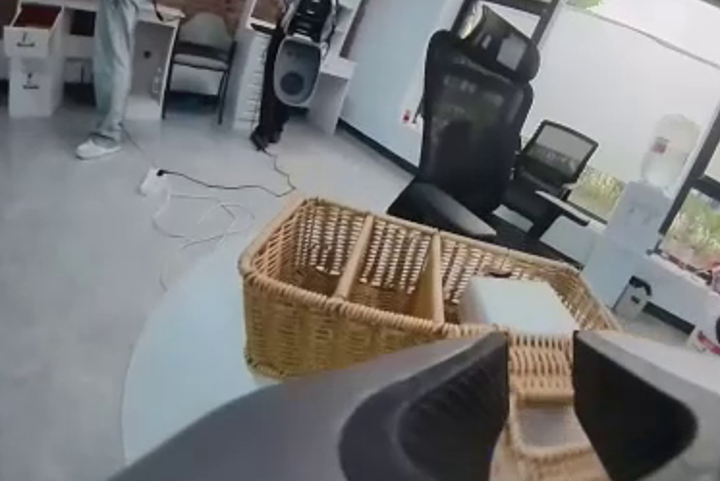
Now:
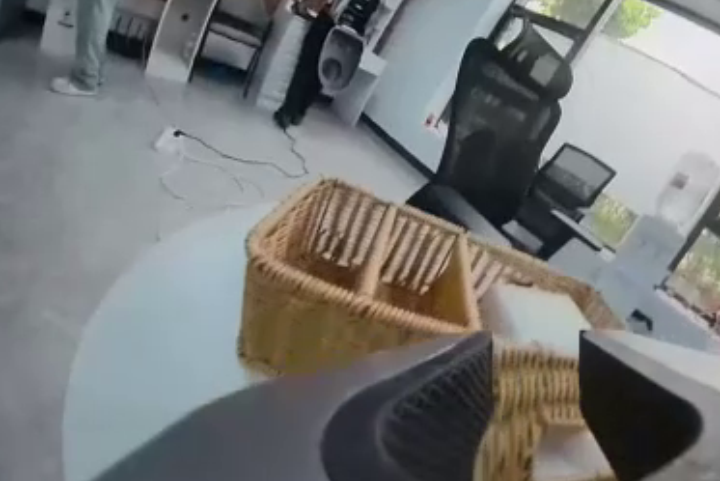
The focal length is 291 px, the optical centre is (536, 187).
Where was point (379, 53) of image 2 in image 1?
[346, 55]
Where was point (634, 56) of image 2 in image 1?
[602, 25]
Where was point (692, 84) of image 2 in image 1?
[663, 46]
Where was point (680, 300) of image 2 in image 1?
[675, 261]
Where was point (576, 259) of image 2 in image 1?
[566, 236]
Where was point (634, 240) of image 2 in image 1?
[622, 209]
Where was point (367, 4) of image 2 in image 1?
[319, 8]
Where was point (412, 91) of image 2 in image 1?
[385, 89]
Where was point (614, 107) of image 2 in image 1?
[589, 78]
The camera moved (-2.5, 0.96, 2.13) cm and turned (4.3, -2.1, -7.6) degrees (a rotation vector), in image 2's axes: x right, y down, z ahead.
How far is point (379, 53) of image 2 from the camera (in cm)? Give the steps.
Match in image 1: (346, 55)
Lens distortion: too large to triangulate
Estimated depth: about 296.7 cm
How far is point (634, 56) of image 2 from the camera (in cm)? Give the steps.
Match in image 1: (602, 25)
Lens distortion: too large to triangulate
Estimated depth: about 238.5 cm
